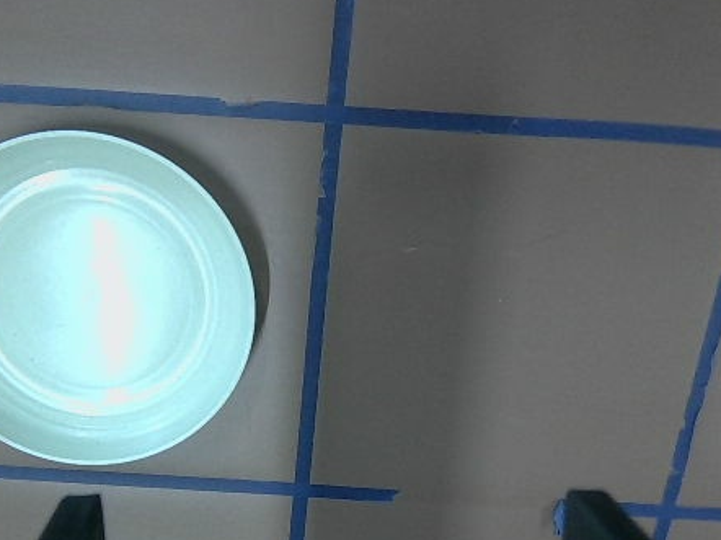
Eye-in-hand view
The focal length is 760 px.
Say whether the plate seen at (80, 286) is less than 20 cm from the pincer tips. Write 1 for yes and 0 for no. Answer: 0
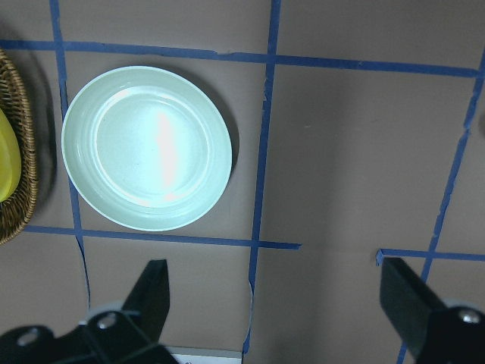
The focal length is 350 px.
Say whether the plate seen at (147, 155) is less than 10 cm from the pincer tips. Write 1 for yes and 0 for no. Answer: 0
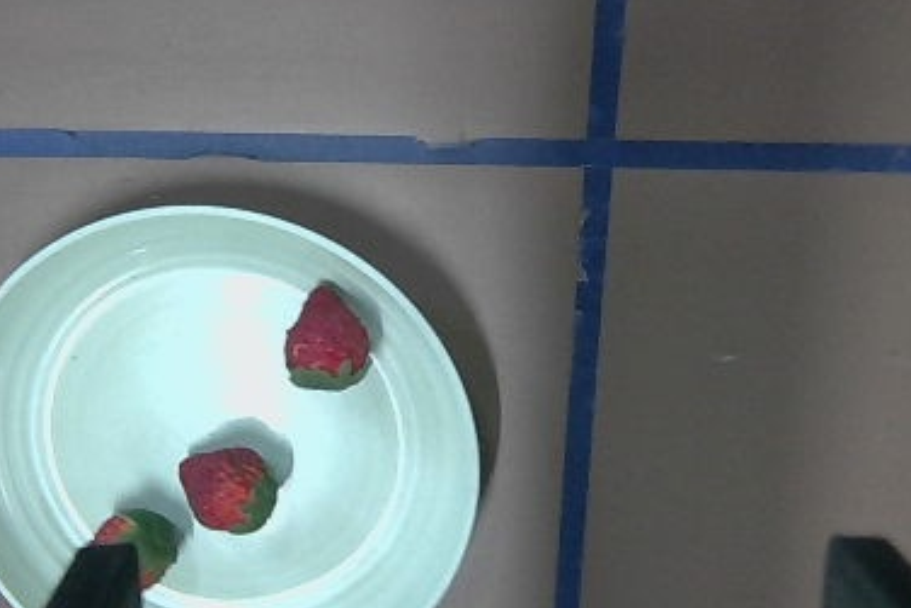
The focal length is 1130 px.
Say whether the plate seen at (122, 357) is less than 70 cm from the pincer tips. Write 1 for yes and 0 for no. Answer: 1
